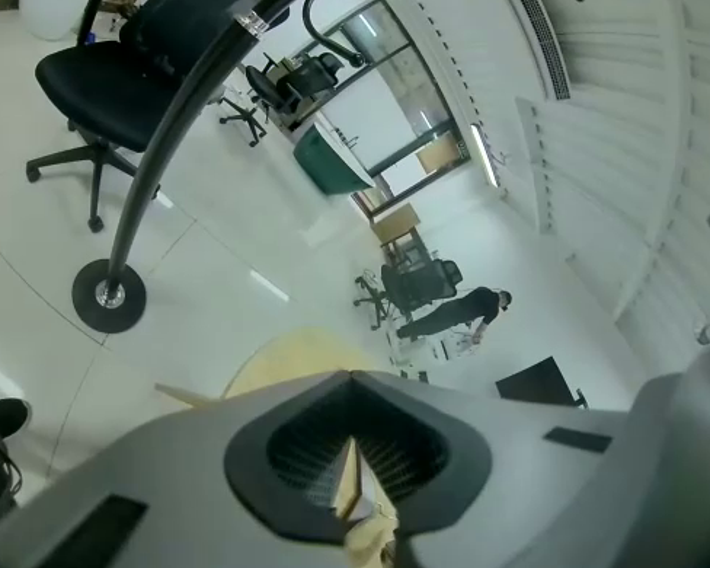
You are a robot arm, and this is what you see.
camera proximity point (467, 120) vs point (428, 214): Point (467, 120)
range to point (528, 235): 476 cm
point (374, 123) camera distance: 522 cm
point (440, 198) camera range: 646 cm
Distance (point (428, 214), point (374, 123)): 333 cm
point (528, 235) / point (444, 114) distance: 416 cm
3D dist point (440, 198) to point (467, 120): 253 cm
